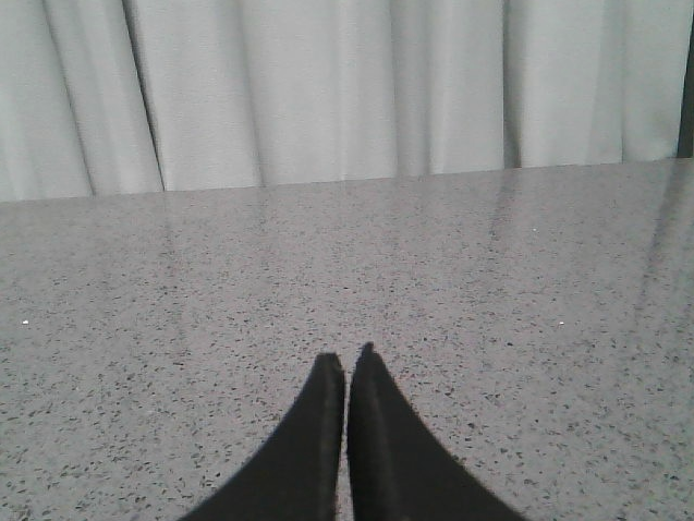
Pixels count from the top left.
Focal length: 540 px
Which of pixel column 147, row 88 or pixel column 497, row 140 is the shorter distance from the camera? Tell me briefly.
The nearer one is pixel column 147, row 88.
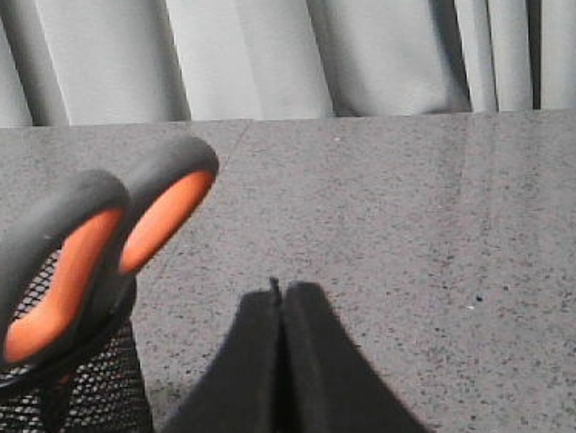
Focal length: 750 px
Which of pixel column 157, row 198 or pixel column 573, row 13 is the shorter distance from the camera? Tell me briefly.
The nearer one is pixel column 157, row 198.
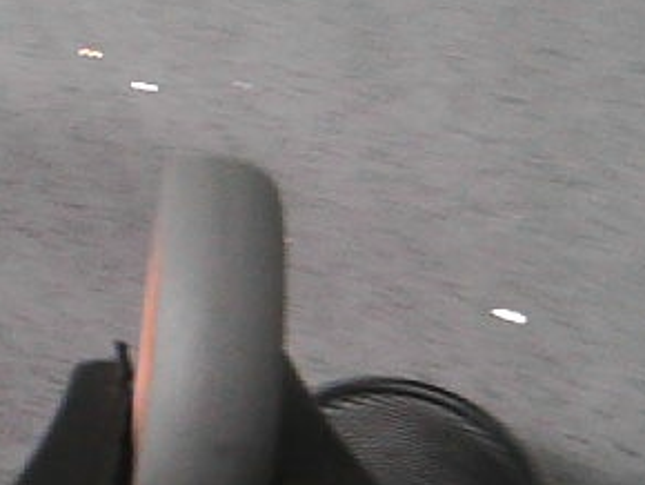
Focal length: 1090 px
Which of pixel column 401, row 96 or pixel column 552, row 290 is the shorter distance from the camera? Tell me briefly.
The nearer one is pixel column 552, row 290.
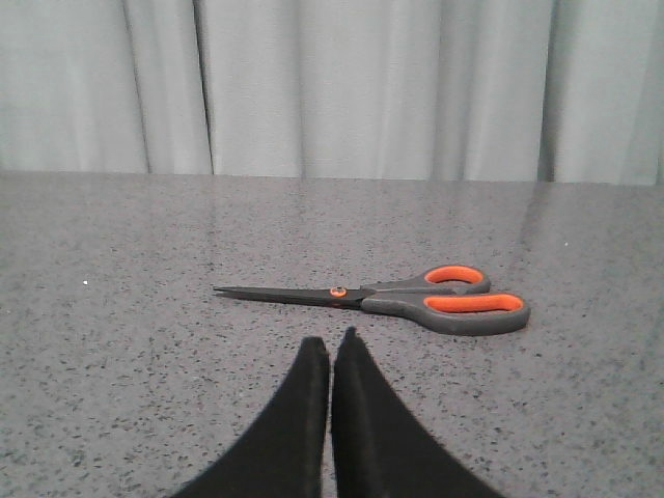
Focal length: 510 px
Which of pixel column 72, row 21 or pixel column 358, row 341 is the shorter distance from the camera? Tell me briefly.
The nearer one is pixel column 358, row 341.
